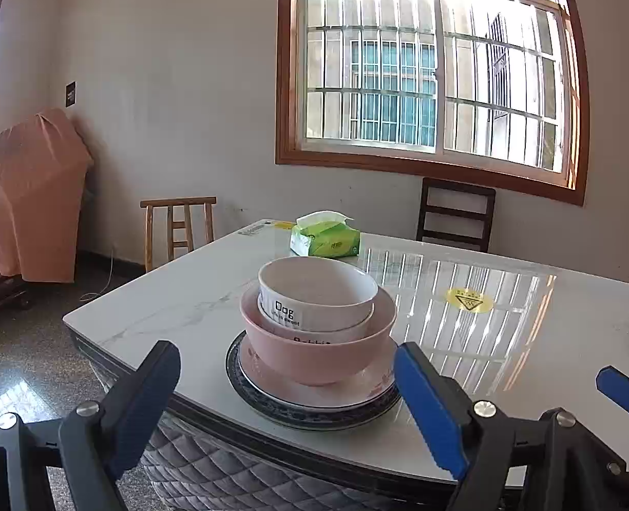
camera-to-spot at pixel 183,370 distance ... 33 cm
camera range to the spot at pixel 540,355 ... 36 cm
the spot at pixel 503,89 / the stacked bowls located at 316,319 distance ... 162 cm
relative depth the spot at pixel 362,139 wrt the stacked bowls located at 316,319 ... 127 cm
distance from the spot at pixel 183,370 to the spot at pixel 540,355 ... 50 cm
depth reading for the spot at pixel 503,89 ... 121 cm
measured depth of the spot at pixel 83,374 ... 107 cm
